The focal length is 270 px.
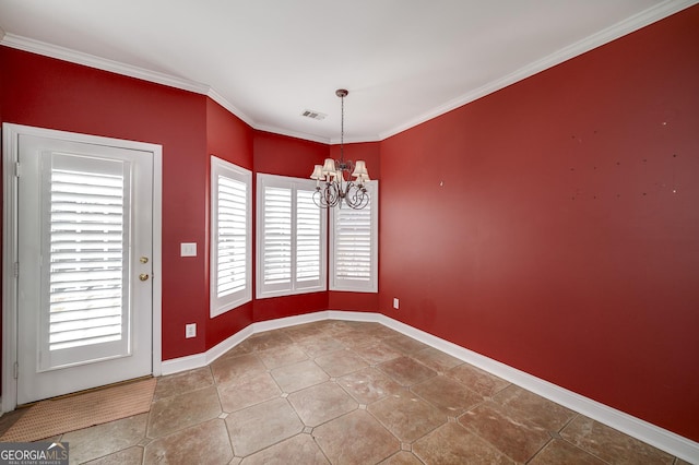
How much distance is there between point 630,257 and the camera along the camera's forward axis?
192 centimetres

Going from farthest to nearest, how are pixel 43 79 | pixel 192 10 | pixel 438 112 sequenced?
pixel 438 112 > pixel 43 79 > pixel 192 10

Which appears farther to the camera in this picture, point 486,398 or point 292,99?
point 292,99

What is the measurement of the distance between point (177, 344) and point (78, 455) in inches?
41.2

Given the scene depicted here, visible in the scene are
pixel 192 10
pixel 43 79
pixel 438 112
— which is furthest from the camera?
pixel 438 112

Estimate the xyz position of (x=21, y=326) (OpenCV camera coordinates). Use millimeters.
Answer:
(-2594, 747, 2141)

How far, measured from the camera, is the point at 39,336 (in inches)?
86.0

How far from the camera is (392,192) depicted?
158 inches

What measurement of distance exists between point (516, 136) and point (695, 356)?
1.98m

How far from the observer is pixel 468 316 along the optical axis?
2975mm

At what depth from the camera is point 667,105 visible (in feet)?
5.84

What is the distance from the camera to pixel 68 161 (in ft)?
7.43

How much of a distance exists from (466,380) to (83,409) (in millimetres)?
3236

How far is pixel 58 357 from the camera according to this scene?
2.23 meters

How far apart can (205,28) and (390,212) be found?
9.50 feet

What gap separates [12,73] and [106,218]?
50.1 inches

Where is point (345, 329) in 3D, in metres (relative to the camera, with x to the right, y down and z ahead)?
(-0.05, 1.38, 3.87)

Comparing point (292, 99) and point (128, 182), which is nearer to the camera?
point (128, 182)

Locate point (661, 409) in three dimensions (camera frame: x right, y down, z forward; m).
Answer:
(2.06, 1.17, 1.79)

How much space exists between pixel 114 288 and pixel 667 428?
14.1 feet

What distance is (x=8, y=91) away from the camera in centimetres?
212

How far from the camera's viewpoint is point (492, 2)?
1767mm

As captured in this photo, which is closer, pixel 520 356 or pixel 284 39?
pixel 284 39
